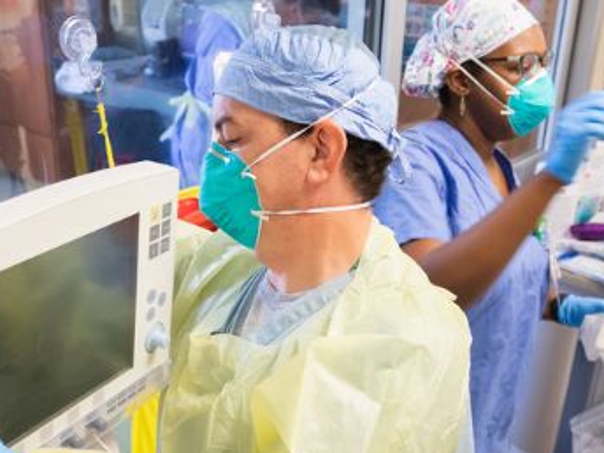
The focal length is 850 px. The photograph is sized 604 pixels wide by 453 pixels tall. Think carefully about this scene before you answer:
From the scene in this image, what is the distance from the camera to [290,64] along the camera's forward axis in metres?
1.15

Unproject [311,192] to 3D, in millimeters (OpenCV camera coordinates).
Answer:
(12, -43, 1150)

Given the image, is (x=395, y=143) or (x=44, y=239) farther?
(x=395, y=143)

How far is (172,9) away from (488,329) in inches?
37.5

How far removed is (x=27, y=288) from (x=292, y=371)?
291 millimetres

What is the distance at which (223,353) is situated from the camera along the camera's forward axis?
3.54ft

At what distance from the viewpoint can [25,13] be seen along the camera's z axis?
5.09 ft

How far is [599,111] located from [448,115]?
0.32m

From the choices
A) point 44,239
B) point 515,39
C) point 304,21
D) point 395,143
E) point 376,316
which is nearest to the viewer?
point 44,239

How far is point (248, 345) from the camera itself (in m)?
1.07

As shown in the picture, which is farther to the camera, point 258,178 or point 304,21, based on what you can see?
point 304,21

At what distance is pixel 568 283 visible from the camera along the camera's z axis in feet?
8.07

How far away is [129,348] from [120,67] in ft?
3.11

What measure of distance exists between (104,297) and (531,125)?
1.11 metres

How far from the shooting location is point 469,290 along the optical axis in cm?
157

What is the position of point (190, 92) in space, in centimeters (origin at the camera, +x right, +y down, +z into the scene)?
(-25, -29, 191)

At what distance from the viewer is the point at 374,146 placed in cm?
121

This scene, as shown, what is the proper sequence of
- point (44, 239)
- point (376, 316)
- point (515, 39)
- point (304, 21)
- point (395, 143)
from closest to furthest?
point (44, 239)
point (376, 316)
point (395, 143)
point (515, 39)
point (304, 21)

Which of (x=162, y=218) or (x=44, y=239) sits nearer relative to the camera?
(x=44, y=239)

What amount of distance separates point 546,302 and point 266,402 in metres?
1.47

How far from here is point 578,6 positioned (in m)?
3.26

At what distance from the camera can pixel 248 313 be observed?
1185mm

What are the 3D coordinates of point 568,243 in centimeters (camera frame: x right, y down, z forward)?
(80, 6, 262)
